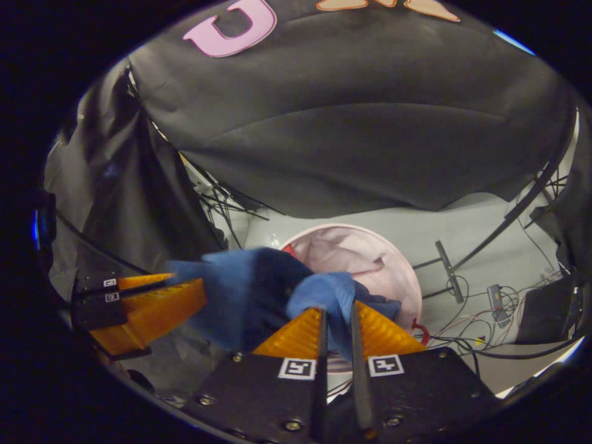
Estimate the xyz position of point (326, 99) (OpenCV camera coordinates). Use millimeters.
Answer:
(59, -354, 408)

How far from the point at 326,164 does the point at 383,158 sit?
18.6cm

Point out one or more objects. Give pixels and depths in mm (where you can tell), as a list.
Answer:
- wall cloth (357, 142): 504 mm
- blue garment (246, 296)

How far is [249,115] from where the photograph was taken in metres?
0.492

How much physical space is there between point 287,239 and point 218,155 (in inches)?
21.94

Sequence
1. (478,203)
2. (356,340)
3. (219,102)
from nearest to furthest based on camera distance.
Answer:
1. (356,340)
2. (219,102)
3. (478,203)

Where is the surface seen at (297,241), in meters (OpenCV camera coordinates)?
(0.003, 0.053, 0.478)

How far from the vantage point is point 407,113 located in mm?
369

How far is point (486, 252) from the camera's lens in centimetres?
56.8

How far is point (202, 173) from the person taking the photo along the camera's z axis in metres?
0.775

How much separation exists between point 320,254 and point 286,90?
517 mm

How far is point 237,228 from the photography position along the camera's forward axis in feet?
3.645

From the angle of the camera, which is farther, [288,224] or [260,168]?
[288,224]

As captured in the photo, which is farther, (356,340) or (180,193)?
(180,193)

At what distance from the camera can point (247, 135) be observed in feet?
1.818

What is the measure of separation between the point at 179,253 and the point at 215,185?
1.209 feet

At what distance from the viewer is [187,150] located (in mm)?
643

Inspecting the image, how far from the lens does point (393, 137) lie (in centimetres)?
45.4
